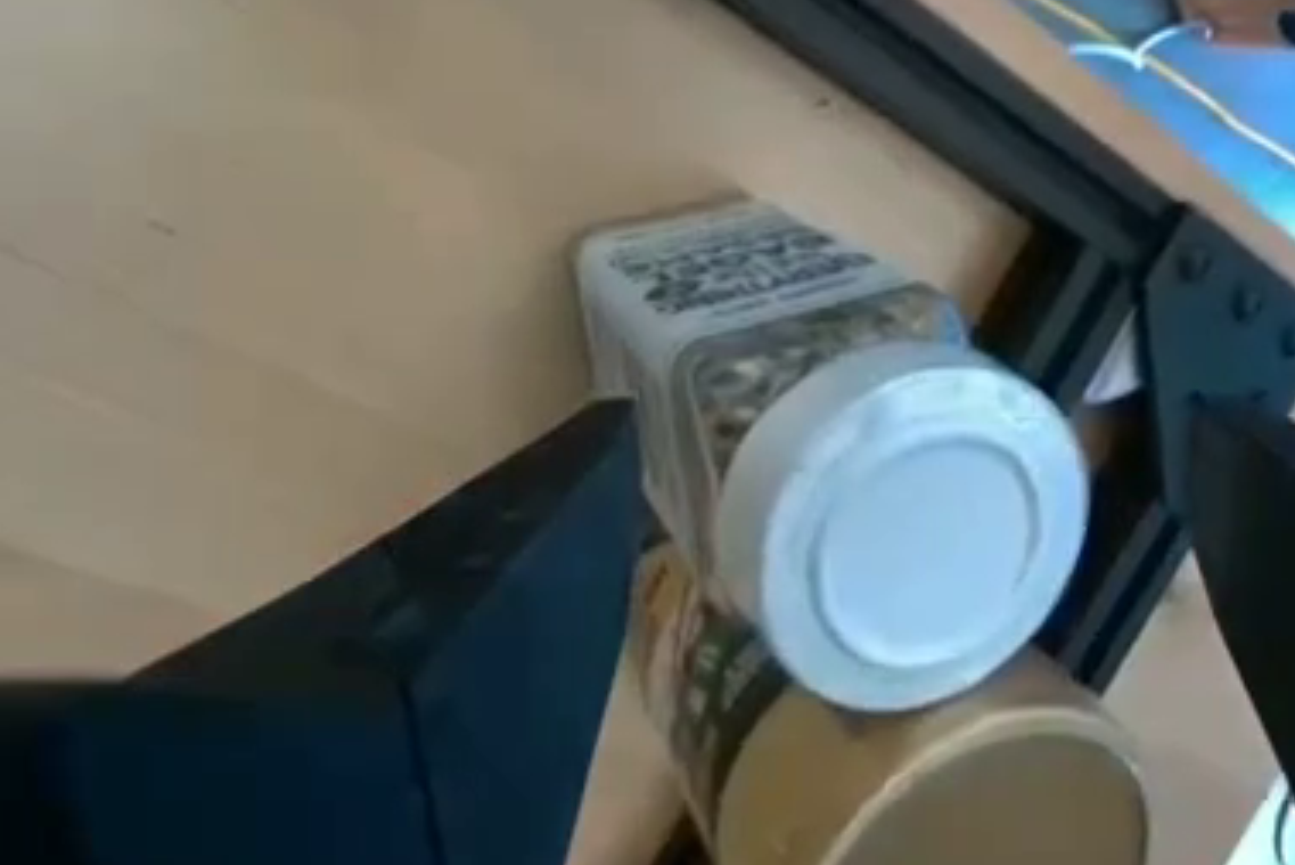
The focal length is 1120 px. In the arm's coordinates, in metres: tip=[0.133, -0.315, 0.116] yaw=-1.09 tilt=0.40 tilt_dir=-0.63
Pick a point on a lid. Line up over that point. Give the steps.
Lid: at (907, 494)
Going straight down, the gripper lands at: (829, 401)
Error right in the picture ≈ 0.008 m
Error up in the picture ≈ -0.011 m
Picture right, in the arm's axes = (cos(yaw), sin(yaw)) = (cos(-1.09), sin(-1.09)) = (0.462, -0.887)
Picture up, in the arm's axes = (-sin(yaw), cos(yaw)) = (0.887, 0.462)
Move = error right · picture right + error up · picture up = 0.008 · (0.462, -0.887) + (-0.011) · (0.887, 0.462) = (-0.006, -0.012) m
Target = tip + move = (0.133, -0.315) + (-0.006, -0.012) = (0.127, -0.327) m
Distance to move = √((-0.006)² + (-0.012)²) = 0.013 m
Lined up to begin with (within 0.02 m)? 0.013 < 0.02, so yes
